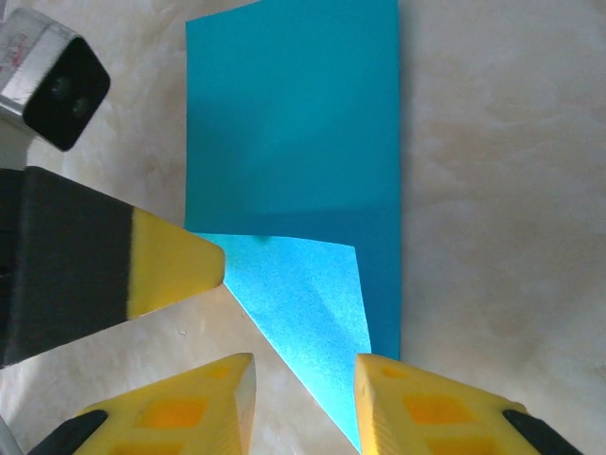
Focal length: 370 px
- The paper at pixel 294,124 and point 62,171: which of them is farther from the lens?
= point 62,171
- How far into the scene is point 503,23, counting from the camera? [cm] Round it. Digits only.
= 13
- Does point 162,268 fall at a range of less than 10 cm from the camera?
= no
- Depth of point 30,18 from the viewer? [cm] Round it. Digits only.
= 14
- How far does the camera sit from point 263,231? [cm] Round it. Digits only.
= 18
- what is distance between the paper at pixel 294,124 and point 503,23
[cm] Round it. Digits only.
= 9
